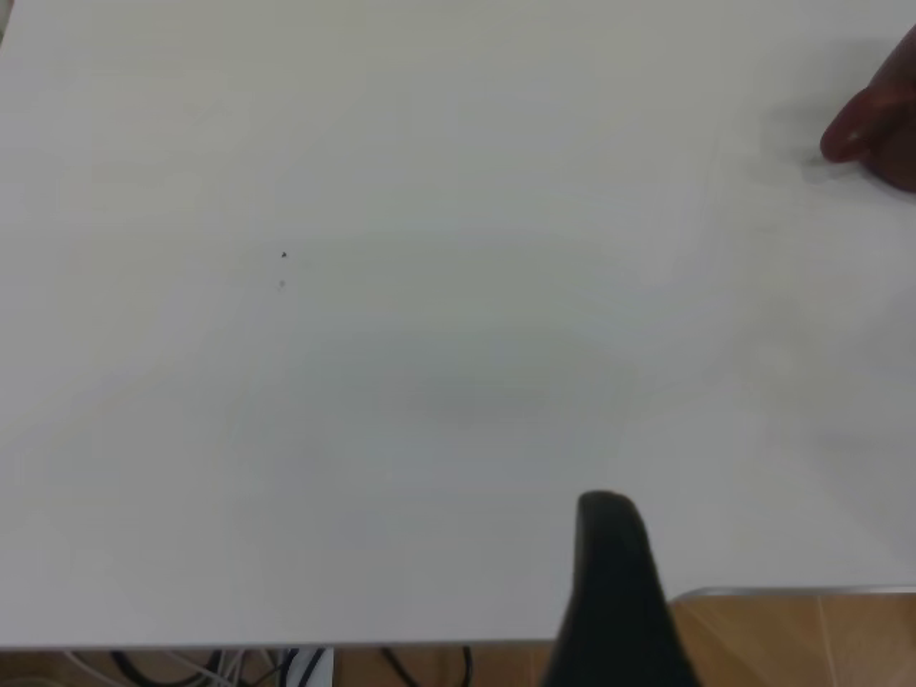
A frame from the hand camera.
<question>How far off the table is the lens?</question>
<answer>The camera is at 0.465 metres.</answer>
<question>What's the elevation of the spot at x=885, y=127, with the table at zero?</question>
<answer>Its height is 0.044 metres.</answer>
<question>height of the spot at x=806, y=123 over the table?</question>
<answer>It's 0.000 metres up.</answer>
